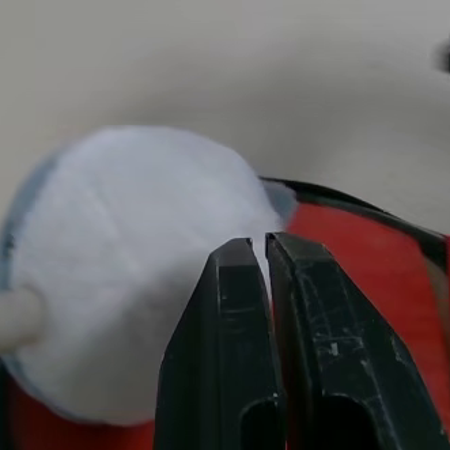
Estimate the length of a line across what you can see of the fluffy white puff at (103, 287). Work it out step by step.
Physical span ≈ 7.5 cm
Edges: (29, 389), (212, 141)
Apparent span = sqrt((212 - 29)^2 + (389 - 141)^2) = 308 px
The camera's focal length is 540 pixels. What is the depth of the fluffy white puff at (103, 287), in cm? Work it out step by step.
Depth = focal length * physical span / apparent span = 540 * 7.5 / 308 = 13.1 cm
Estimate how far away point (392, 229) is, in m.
0.210
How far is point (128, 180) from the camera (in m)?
0.127
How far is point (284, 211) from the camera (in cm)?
14.8
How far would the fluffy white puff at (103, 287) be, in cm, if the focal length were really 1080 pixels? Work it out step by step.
Depth = focal length * physical span / apparent span = 1080 * 7.5 / 308 = 26.3 cm
